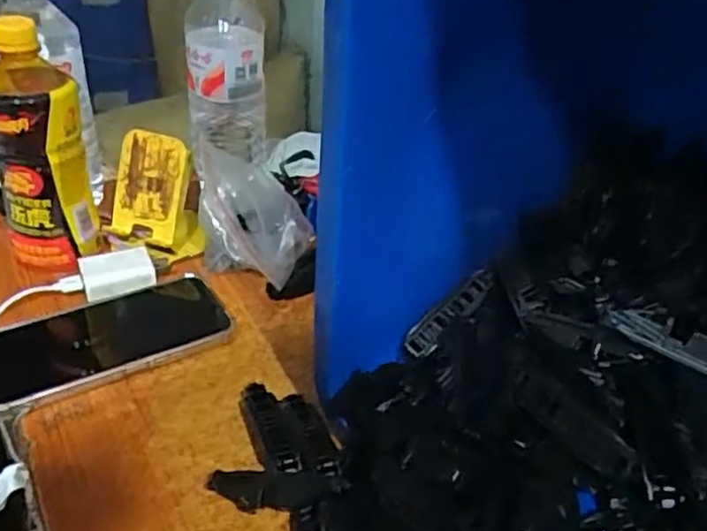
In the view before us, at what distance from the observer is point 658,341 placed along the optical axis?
1.163ft

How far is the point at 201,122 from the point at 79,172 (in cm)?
14.4

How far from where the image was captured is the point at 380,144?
15.77 inches

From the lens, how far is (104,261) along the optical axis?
1.799ft

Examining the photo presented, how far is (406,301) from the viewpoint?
45.4 centimetres

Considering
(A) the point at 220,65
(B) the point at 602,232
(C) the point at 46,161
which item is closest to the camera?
(B) the point at 602,232

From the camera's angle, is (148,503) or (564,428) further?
(148,503)

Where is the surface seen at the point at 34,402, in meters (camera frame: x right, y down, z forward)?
(-0.203, 0.087, 0.445)

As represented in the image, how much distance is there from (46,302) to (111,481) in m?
0.188

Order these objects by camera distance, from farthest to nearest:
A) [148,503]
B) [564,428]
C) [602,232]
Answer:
[602,232] > [148,503] > [564,428]

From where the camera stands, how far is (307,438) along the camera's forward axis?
0.422 meters

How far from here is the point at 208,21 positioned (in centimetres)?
60.9

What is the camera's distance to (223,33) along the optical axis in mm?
600

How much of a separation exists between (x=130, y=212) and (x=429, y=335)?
0.291m

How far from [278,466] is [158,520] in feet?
0.235

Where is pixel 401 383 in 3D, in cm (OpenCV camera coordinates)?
(3.0, 7.2, 42.3)

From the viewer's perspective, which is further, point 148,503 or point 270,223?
point 270,223

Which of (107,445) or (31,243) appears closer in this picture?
(107,445)

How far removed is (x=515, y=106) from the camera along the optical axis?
0.479m

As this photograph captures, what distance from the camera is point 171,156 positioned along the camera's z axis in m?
0.567

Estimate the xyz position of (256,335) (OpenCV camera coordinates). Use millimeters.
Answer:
(-73, 53, 523)

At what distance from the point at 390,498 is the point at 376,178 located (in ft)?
0.587

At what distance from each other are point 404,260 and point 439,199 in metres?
0.049
